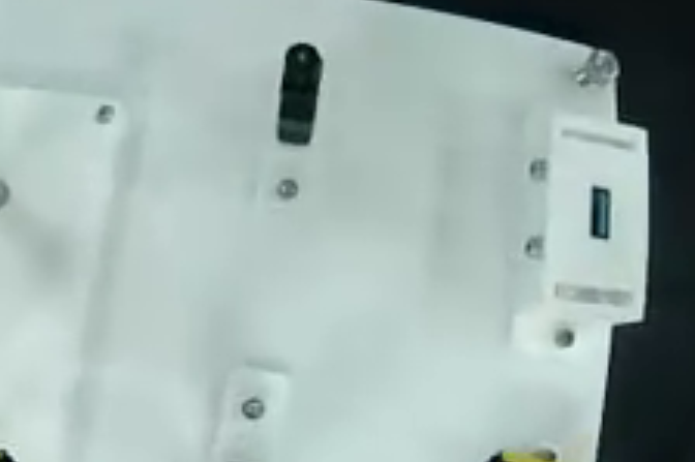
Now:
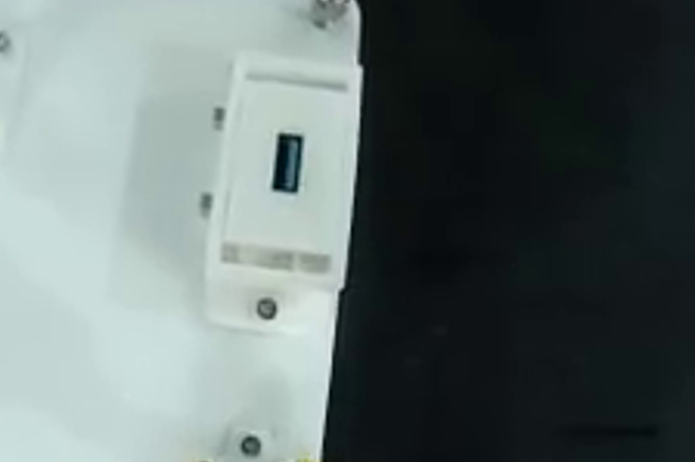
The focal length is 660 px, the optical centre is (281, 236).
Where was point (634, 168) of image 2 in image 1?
out of view
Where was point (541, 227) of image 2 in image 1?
out of view
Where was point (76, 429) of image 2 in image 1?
[393, 452]
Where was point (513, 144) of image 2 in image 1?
out of view
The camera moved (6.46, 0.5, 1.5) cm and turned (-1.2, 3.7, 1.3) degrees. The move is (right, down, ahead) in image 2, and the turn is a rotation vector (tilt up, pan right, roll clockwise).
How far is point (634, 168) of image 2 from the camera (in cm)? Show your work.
Match in image 1: out of view, so can't triangulate
Depth ~ 17.2 cm
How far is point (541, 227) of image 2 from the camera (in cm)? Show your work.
Match in image 1: out of view, so can't triangulate
Depth ~ 16.6 cm
